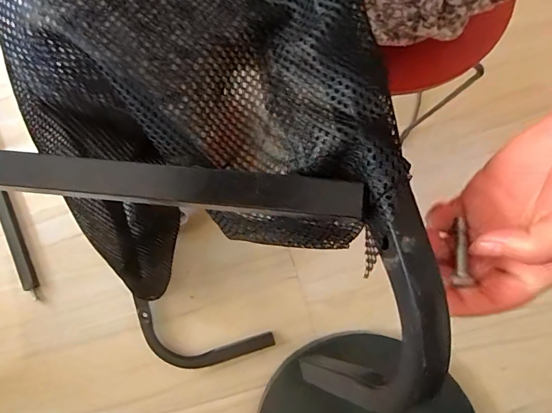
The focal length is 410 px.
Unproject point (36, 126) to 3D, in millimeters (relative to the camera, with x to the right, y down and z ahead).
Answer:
(-174, -59, 270)

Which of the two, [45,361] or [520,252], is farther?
[45,361]

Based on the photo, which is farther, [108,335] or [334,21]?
[108,335]

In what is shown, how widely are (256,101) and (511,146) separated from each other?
0.511ft

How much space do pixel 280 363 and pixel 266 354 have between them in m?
0.026

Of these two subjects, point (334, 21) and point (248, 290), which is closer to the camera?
point (334, 21)

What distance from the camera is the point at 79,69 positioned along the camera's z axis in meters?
0.238

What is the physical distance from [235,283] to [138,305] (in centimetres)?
17.0

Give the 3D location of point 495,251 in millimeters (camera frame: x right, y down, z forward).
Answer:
(115, 24, 240)

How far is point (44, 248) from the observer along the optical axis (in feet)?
2.194

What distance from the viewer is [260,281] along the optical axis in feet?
2.319

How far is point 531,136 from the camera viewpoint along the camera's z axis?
26.2cm

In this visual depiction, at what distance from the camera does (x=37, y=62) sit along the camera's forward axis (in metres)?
0.231

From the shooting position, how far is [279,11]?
253 millimetres

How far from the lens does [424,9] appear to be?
0.336 m

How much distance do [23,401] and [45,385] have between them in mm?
42

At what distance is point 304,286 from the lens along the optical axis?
70.8cm

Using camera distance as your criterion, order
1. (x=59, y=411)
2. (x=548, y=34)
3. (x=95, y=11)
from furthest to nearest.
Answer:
(x=548, y=34) > (x=59, y=411) > (x=95, y=11)

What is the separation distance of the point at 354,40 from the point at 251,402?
1.907ft

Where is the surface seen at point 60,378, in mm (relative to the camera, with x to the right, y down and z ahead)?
(-362, 287, 628)

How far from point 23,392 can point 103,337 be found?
0.157 metres

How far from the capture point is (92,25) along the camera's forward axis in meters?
0.220

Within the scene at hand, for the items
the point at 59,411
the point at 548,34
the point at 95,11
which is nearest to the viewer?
the point at 95,11
